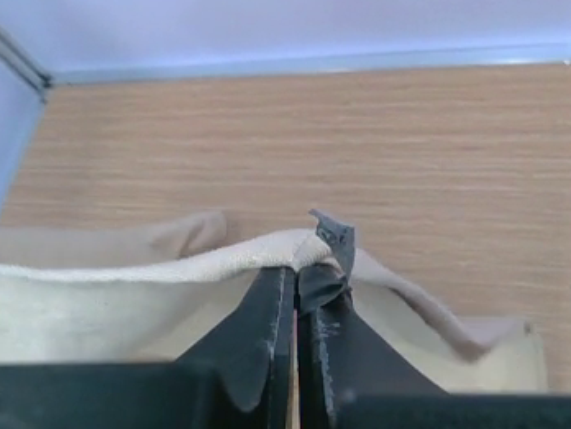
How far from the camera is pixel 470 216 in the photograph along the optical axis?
27.07 inches

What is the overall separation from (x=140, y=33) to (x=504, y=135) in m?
0.53

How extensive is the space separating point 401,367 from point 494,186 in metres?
0.65

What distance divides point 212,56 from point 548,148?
19.16 inches

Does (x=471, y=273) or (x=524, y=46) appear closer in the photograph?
(x=471, y=273)

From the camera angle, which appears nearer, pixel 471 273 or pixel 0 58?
pixel 471 273

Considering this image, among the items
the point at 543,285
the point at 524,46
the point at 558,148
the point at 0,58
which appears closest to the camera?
the point at 543,285

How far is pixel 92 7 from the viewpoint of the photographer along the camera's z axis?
2.914 ft

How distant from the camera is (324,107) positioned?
0.82 meters

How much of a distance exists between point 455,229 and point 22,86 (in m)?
0.75

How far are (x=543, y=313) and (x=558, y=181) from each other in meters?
0.15

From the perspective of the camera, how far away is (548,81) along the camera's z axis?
726mm

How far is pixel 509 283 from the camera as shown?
2.104 ft

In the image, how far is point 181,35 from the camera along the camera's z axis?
90.2cm

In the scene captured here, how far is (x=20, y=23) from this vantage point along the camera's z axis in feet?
3.15

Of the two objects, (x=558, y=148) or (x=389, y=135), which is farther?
(x=389, y=135)

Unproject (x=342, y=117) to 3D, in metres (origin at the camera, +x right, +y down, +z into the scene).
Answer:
(0.072, -0.122, 0.806)

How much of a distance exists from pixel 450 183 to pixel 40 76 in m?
0.71

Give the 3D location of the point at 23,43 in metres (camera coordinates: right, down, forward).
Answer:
(-0.409, -0.267, 1.009)

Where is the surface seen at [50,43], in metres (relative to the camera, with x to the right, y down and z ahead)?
(-0.362, -0.263, 0.993)

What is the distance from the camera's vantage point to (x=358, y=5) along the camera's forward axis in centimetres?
77.1

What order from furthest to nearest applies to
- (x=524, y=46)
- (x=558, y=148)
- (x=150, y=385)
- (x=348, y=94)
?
(x=348, y=94) → (x=524, y=46) → (x=558, y=148) → (x=150, y=385)

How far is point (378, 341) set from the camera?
9.6 cm
